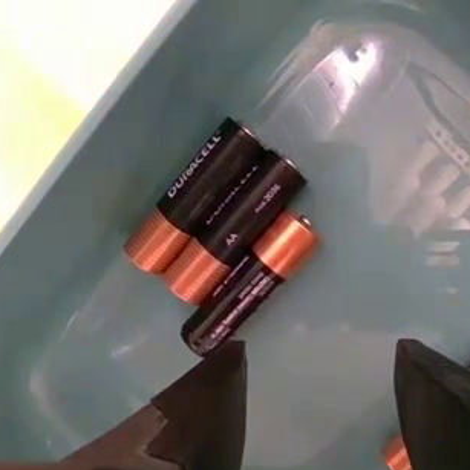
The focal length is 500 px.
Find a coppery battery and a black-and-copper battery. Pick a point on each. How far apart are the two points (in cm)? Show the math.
Coppery battery: at (248, 212), depth ≈ 13.7 cm
Black-and-copper battery: at (230, 152), depth ≈ 13.5 cm
Offset in the image plane ≈ 1.7 cm
Depth offset = 13.7 - 13.5 = 0.2 cm
Straight-line distance = sqrt(offset in the image plane^2 + depth offset^2) = sqrt(1.7^2 + 0.2^2) = 1.7 cm
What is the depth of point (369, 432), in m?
0.158
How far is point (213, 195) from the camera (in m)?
0.137
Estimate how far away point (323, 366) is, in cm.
15.6
